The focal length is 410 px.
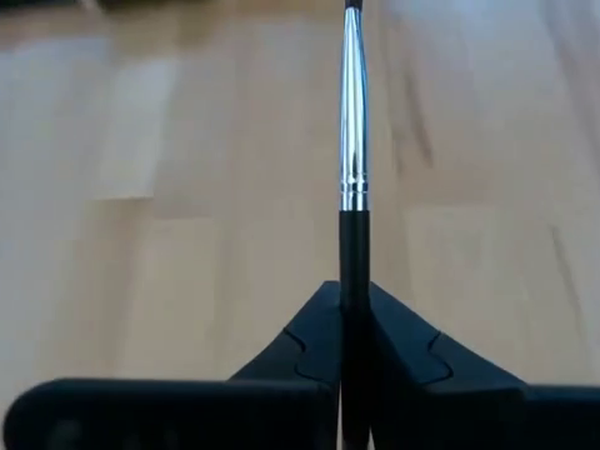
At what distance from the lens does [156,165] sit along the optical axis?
239 mm

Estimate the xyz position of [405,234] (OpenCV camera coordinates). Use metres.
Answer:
(0.052, 0.005, 0.201)

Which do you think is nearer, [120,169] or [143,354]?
[143,354]

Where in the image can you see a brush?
(355, 138)

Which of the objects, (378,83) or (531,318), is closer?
(531,318)

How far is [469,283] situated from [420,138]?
0.277ft

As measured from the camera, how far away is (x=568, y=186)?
0.659ft

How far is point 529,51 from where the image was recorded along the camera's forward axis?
0.24 metres

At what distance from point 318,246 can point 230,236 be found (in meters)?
0.05

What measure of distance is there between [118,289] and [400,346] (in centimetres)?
17.9

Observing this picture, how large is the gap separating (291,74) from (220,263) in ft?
0.43

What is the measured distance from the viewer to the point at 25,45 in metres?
0.30

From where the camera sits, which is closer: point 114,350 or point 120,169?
point 114,350

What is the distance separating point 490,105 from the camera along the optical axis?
0.23m

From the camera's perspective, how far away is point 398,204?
0.685 feet

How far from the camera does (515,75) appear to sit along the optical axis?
23.4 cm

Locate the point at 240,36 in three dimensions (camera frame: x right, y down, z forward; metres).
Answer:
(-0.041, -0.129, 0.277)

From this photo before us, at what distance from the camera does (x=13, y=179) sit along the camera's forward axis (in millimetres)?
249
